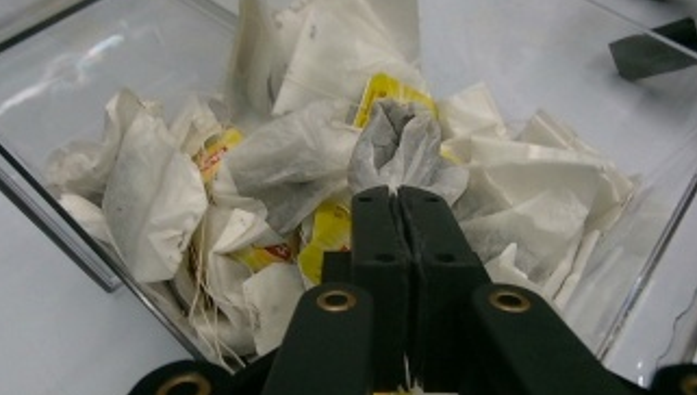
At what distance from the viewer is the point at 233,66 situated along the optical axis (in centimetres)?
17.9

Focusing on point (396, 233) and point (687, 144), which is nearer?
point (396, 233)

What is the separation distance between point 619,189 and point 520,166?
1.41 inches

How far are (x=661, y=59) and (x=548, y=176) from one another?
16.5cm

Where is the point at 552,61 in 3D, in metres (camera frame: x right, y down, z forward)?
(0.120, -0.080, 0.276)

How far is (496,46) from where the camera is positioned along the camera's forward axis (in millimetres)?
281

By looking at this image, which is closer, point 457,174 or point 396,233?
point 396,233

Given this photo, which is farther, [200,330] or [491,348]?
[200,330]

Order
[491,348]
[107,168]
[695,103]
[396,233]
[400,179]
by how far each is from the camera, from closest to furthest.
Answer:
[491,348] < [396,233] < [400,179] < [107,168] < [695,103]

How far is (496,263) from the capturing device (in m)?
0.134

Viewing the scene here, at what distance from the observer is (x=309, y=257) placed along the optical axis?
0.138 metres

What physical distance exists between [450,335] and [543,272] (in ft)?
0.227

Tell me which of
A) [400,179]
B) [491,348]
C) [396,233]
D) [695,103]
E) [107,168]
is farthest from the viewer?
[695,103]

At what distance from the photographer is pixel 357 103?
0.167m

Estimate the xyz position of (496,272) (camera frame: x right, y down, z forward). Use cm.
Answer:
(4.1, 2.1, 13.2)

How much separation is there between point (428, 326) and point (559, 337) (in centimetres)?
2.1

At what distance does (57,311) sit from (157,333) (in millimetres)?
41

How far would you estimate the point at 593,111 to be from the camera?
0.254 metres

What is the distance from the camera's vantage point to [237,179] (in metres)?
0.144

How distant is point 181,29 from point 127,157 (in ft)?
0.492

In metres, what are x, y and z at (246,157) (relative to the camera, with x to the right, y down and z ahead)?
(-0.031, -0.012, 0.144)

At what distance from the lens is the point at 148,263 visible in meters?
0.136

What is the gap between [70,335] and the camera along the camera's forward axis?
0.585 ft
